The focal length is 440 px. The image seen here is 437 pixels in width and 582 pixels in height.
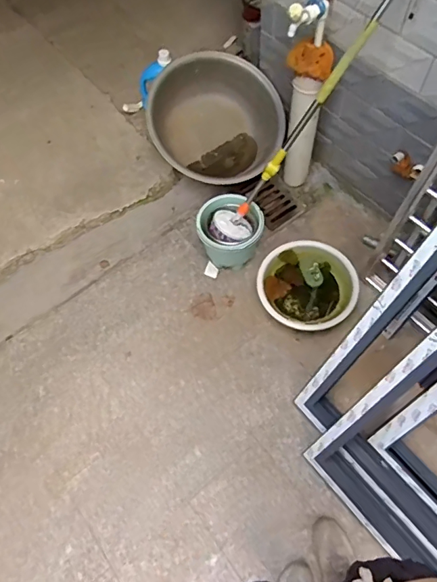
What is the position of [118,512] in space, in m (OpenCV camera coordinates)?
(-0.315, 0.701, 1.395)

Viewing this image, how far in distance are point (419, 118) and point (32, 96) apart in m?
1.827

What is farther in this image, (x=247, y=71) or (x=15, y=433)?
(x=247, y=71)

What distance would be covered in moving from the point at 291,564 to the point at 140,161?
1691 millimetres

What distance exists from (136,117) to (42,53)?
729 mm

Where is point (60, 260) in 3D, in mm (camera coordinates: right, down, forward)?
(-636, -124, 1781)

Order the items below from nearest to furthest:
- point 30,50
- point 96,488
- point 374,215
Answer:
point 96,488
point 374,215
point 30,50

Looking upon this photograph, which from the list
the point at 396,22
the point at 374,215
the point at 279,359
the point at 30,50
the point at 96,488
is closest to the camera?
the point at 396,22

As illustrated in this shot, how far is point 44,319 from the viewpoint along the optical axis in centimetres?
170.2

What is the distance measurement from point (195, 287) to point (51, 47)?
1637 mm

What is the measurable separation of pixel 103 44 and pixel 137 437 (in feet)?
6.852

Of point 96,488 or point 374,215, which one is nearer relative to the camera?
point 96,488

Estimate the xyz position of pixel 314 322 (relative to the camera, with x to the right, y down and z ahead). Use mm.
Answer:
(345, 113, 1582)

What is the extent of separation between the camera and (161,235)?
1.871 metres

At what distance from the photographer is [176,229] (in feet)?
6.145

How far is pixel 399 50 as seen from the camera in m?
1.325

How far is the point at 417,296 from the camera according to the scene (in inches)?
55.80

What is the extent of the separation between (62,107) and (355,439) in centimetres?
199.3

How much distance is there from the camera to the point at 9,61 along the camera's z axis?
2.331 meters

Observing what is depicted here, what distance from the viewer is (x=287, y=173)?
192.1 centimetres

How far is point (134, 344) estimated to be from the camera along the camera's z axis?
164.8 centimetres

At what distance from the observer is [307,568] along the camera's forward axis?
1.298m

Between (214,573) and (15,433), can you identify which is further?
(15,433)
